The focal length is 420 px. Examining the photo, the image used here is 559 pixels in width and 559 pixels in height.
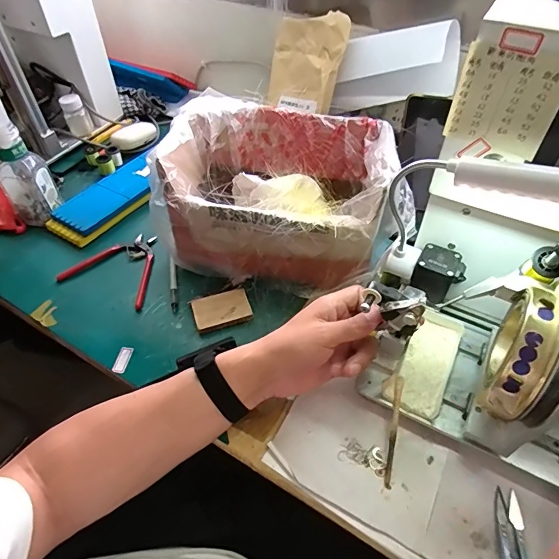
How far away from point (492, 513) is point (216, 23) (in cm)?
94.4

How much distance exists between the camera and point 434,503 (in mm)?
395

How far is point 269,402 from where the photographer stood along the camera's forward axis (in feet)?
1.520

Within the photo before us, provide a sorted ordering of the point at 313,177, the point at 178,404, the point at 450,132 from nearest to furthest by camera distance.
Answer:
the point at 450,132 → the point at 178,404 → the point at 313,177

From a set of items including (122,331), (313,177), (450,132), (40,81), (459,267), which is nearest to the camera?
(450,132)

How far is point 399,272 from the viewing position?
1.589 ft

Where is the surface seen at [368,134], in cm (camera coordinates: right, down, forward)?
(11.9, -19.4, 55.6)

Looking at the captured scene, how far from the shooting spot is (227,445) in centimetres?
43.8

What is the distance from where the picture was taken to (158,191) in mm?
495

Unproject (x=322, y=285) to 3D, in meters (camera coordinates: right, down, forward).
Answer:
(0.053, 0.008, 0.512)

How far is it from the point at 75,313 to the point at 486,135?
512mm

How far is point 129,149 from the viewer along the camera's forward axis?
76.6 centimetres

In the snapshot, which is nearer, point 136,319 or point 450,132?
point 450,132

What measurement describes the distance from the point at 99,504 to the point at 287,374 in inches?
8.31

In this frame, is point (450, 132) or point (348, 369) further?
point (348, 369)

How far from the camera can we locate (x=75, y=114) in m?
0.764

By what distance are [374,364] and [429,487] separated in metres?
0.130

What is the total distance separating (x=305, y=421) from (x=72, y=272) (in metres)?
0.384

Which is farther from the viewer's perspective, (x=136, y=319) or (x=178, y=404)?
(x=136, y=319)

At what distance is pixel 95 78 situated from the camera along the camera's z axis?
77.3 centimetres

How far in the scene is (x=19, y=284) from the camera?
1.861 ft

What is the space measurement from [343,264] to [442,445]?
22.1 centimetres

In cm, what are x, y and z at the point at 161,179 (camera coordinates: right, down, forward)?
(-14.0, -11.8, 49.1)
